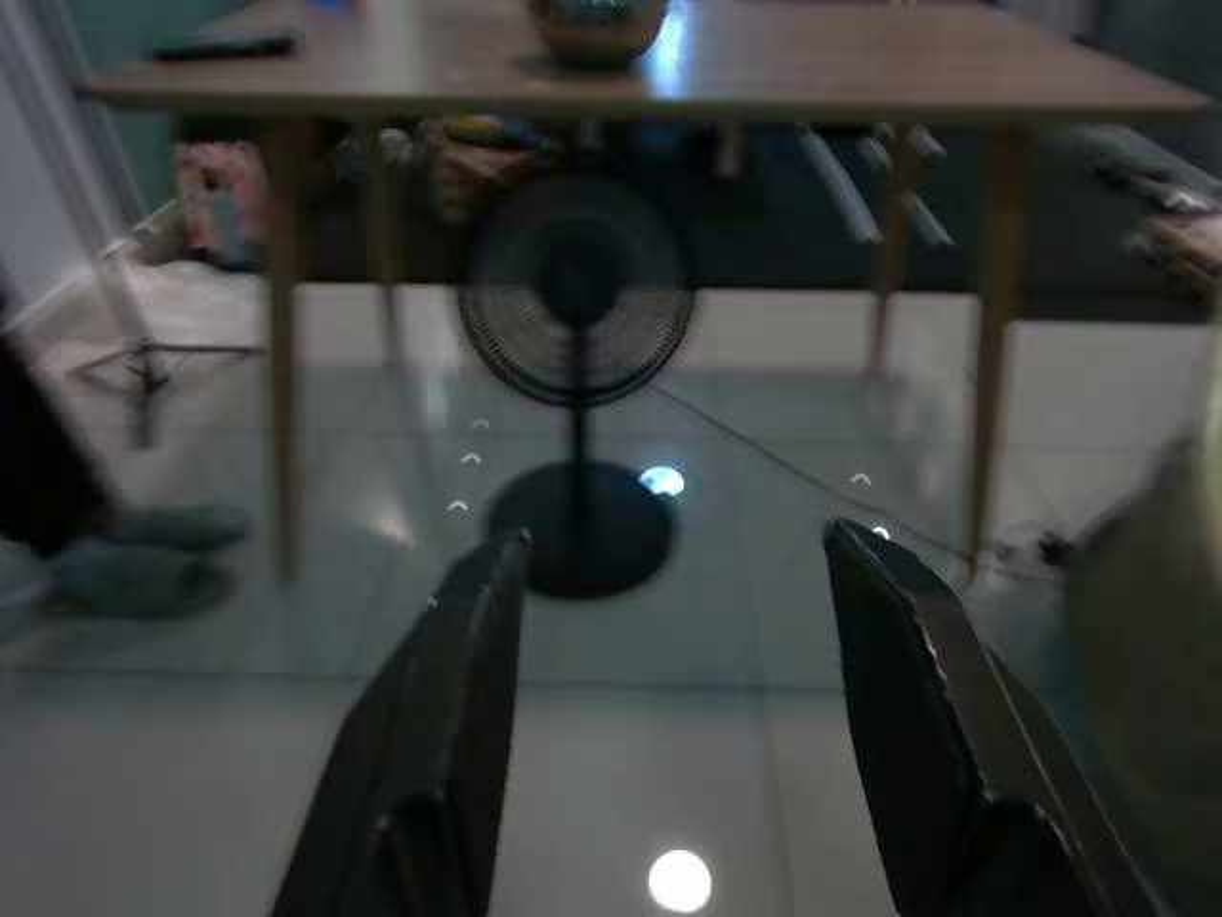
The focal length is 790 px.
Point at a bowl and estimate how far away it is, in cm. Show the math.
Pixel: (587, 33)
Opposite edges: (541, 34), (655, 34)
Size in the image = 655 - 541 = 114 px
Physical size ≈ 12.0 cm
Distance from the camera = focal length * physical size / size in the image = 790 * 12.0 / 114 = 83.2 cm
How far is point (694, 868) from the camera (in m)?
0.856
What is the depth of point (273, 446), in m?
1.026
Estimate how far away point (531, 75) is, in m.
0.796
